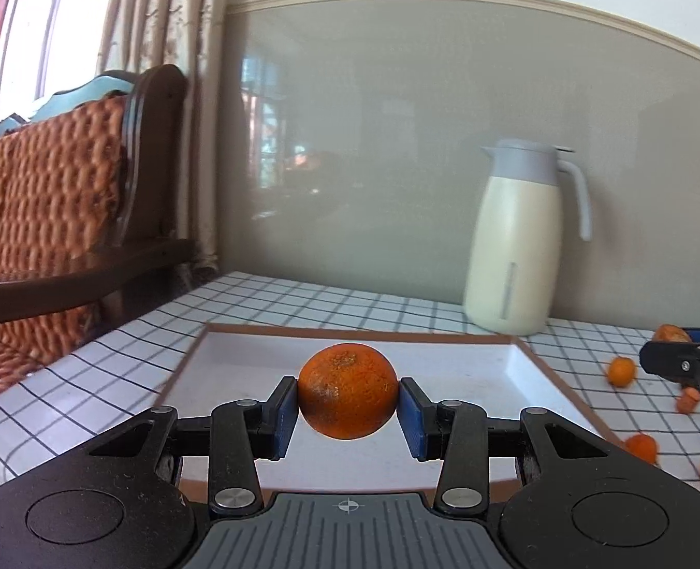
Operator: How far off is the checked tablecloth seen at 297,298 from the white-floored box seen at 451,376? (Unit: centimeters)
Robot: ~29.6 centimeters.
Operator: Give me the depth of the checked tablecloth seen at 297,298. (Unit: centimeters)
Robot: ~60.8 centimeters.
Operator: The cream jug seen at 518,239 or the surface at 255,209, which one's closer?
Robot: The cream jug seen at 518,239.
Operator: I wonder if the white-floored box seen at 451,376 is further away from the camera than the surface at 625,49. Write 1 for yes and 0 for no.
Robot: 0
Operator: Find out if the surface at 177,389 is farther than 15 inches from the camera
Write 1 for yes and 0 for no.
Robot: 0
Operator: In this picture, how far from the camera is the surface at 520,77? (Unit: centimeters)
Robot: ~54.5 centimeters.
